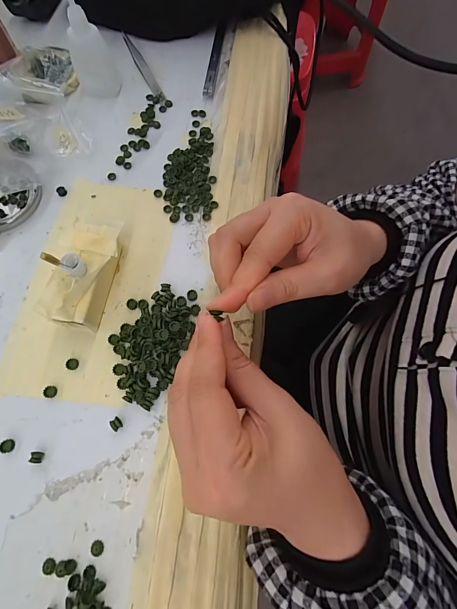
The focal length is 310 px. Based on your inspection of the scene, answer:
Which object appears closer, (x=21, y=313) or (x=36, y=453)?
(x=36, y=453)

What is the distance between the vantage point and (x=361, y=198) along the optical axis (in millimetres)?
264

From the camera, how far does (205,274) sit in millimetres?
267

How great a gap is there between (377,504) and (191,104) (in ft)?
1.212

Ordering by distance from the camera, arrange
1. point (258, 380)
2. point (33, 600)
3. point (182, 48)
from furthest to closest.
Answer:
point (182, 48), point (33, 600), point (258, 380)

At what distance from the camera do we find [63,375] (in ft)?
0.789

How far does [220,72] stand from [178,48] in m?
0.066

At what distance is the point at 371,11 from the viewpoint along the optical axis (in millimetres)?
1146

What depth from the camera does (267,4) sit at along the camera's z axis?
359 mm

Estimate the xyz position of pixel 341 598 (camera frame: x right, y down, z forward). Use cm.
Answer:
(5.2, 13.9, 17.5)

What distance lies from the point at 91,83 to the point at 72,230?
185mm

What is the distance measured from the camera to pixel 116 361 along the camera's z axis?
0.792 feet

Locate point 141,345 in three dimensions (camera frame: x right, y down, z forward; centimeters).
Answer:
(-6.8, 3.0, 24.0)

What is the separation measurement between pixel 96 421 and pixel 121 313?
81 millimetres

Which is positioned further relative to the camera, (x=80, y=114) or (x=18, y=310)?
(x=80, y=114)

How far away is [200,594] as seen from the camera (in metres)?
0.209

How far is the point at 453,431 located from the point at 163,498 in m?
0.181

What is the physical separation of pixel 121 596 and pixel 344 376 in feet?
0.812

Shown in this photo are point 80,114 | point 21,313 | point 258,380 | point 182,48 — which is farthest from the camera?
point 182,48

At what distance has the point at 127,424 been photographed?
236 mm

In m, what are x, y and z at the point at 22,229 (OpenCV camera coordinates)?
(-0.192, -0.070, 0.268)

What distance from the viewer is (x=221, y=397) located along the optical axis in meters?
0.154

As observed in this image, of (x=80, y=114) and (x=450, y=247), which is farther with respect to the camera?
(x=80, y=114)
